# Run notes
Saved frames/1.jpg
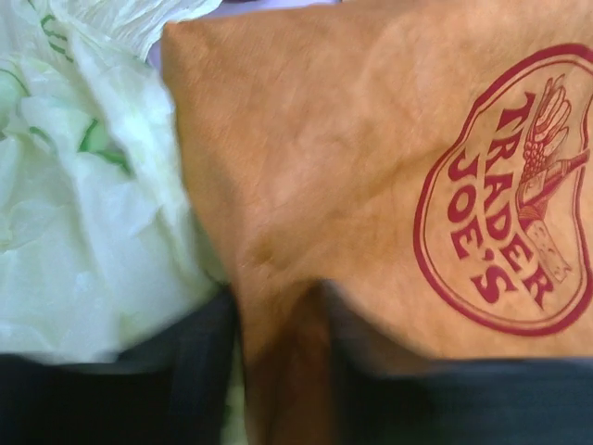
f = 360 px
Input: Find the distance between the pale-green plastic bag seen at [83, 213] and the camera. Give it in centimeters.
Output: 11.8 cm
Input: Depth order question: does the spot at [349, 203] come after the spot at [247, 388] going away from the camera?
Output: yep
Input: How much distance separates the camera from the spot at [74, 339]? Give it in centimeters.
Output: 11.6 cm
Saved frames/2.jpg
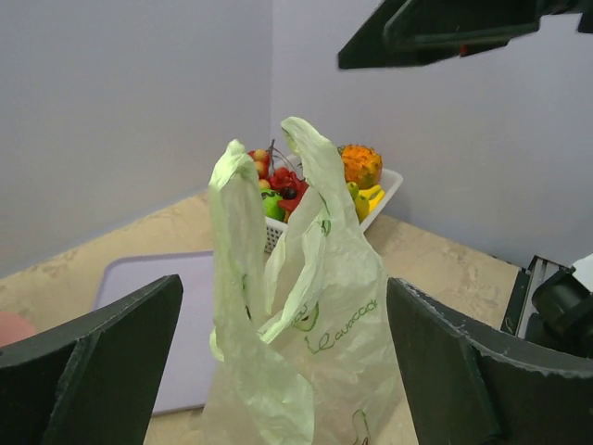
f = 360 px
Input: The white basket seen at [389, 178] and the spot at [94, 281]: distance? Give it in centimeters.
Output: 61.8 cm
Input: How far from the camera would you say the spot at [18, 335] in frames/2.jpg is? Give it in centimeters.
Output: 47.0 cm
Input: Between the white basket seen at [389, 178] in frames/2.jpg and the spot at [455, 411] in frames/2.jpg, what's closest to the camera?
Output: the spot at [455, 411] in frames/2.jpg
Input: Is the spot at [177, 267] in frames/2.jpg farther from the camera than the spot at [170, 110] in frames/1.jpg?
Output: yep
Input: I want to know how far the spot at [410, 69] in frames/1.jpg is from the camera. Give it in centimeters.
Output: 14.7 cm
